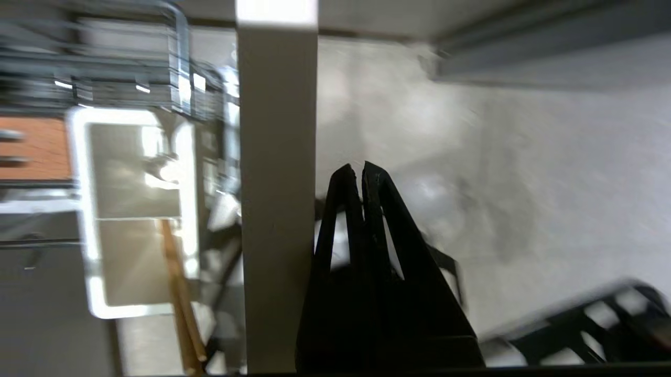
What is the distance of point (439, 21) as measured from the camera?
57.9 centimetres

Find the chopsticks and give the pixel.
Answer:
(179, 292)
